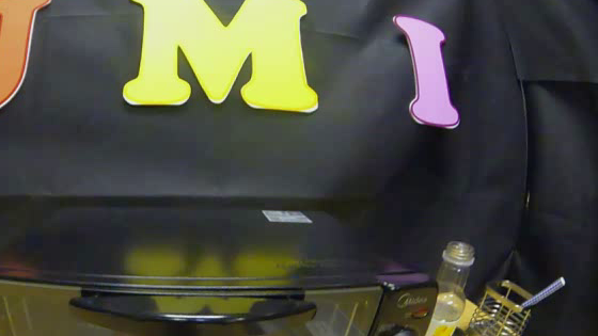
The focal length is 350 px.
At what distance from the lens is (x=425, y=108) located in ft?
2.193

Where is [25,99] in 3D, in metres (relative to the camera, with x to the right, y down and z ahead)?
(-0.405, -0.146, 0.399)

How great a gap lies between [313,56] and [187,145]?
29.5 cm

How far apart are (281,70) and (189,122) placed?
0.620 ft

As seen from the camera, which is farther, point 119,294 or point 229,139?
point 229,139

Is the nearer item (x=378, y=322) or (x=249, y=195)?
(x=378, y=322)

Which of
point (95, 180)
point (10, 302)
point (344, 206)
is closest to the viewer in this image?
point (10, 302)

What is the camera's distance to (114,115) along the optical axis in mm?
458

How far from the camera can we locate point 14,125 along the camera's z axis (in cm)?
38.9

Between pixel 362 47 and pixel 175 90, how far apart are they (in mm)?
378

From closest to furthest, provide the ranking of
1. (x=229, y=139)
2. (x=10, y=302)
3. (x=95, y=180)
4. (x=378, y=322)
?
(x=10, y=302)
(x=378, y=322)
(x=95, y=180)
(x=229, y=139)

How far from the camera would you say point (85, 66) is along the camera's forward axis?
444 millimetres

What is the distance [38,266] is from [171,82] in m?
0.412

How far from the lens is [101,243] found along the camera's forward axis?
0.210 m

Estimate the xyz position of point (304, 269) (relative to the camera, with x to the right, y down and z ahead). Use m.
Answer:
(0.006, 0.073, 0.212)

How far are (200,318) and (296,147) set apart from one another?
0.446 metres

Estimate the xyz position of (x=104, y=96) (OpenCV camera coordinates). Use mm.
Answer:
(-285, -137, 453)

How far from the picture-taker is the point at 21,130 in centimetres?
39.5

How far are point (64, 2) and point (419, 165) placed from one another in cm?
73.6

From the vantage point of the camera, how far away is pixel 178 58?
50.4cm

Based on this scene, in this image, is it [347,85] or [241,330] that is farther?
[347,85]

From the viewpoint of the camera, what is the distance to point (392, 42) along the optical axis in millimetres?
654

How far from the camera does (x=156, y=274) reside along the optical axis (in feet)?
0.556
